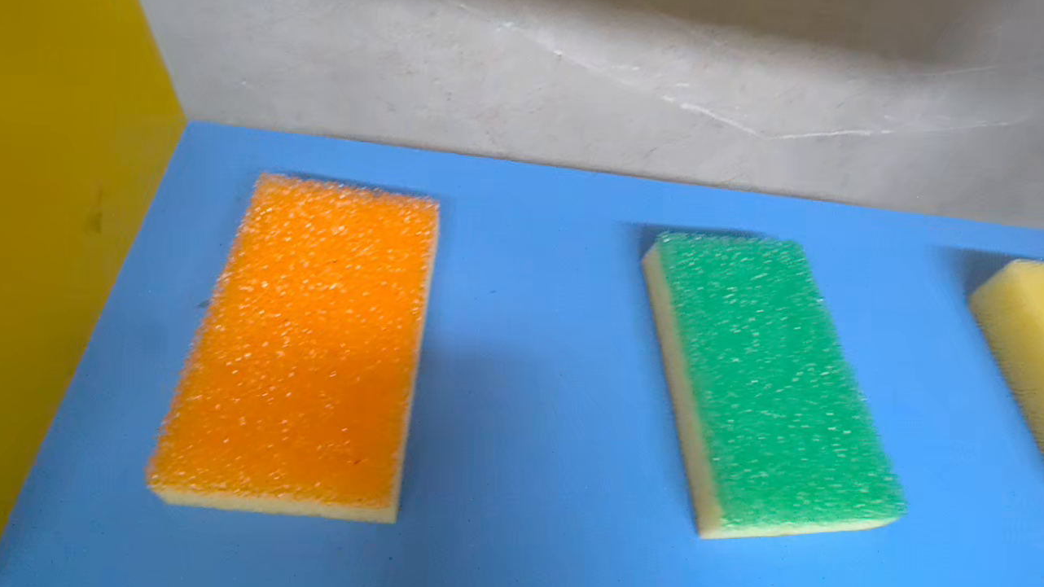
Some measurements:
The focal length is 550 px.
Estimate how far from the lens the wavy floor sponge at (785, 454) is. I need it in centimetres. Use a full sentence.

The camera sees the wavy floor sponge at (785, 454) at a depth of 18.8 centimetres.

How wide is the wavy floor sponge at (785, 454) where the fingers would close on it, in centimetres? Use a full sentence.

The wavy floor sponge at (785, 454) is roughly 6.9 centimetres across.

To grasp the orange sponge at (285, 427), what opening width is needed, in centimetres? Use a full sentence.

The width of the orange sponge at (285, 427) is 7.0 centimetres.

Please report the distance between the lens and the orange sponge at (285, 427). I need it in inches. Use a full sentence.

The orange sponge at (285, 427) is at a depth of 6.5 inches.

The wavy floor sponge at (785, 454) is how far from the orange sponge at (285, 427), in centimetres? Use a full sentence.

The segment joining the orange sponge at (285, 427) and the wavy floor sponge at (785, 454) has a length of 16.4 centimetres.

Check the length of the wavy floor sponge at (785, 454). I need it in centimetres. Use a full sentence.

Tip to tip, the wavy floor sponge at (785, 454) measures about 11.4 centimetres.

